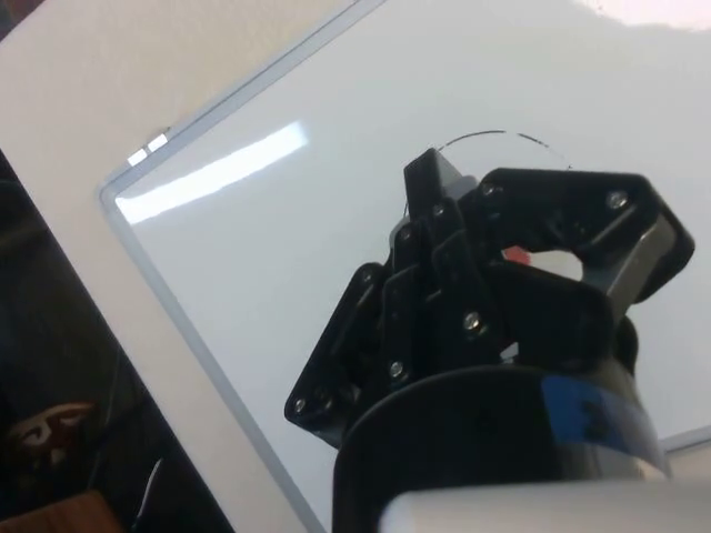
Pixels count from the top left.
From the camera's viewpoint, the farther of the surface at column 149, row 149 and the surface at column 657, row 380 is the surface at column 149, row 149.
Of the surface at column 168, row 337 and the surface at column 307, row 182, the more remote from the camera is the surface at column 168, row 337.
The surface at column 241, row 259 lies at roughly 552 millimeters from the camera.
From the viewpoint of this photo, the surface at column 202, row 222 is 553 millimeters away.
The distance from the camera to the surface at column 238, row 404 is 608 millimeters.
